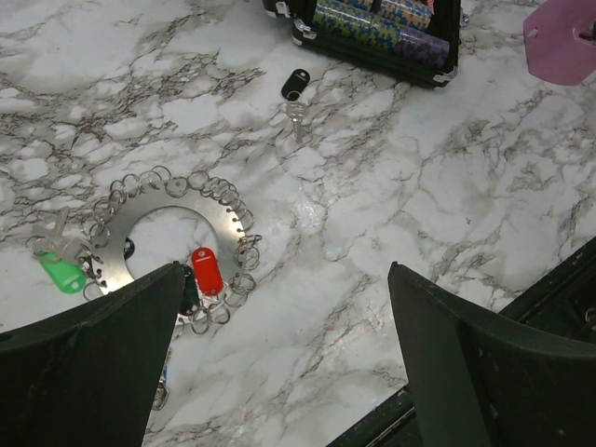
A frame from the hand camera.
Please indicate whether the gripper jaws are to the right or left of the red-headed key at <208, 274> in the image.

right

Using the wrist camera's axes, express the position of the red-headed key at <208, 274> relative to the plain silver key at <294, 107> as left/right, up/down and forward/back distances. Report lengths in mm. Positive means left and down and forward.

(+80, +182, -76)

